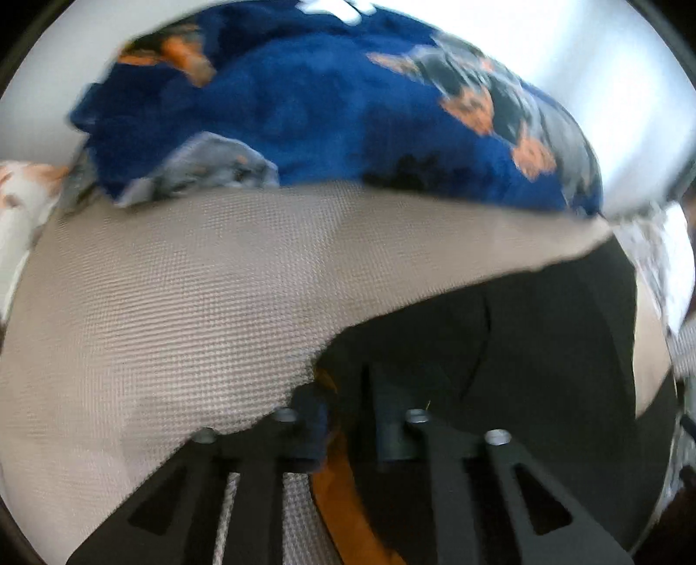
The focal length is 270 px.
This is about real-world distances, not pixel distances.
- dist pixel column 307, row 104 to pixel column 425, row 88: 9.6 cm
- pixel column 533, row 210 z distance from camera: 29.5 cm
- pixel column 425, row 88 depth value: 16.4 cm
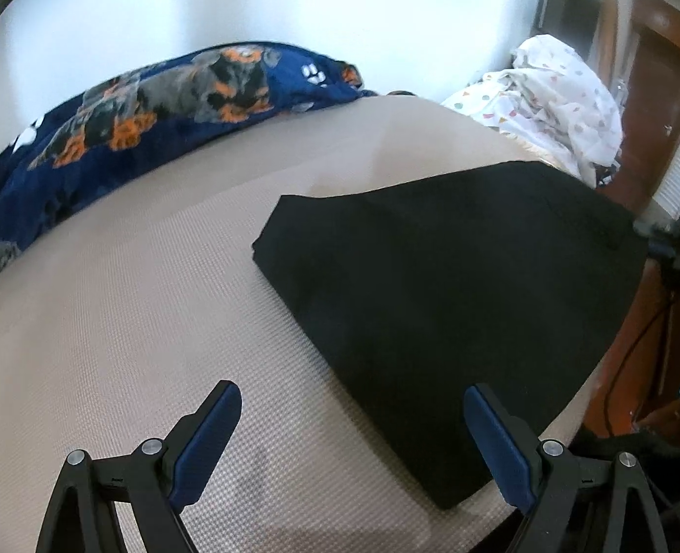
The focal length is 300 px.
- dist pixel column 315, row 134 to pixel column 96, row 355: 41.6 cm
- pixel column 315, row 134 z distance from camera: 43.9 cm
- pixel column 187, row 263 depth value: 25.0 cm
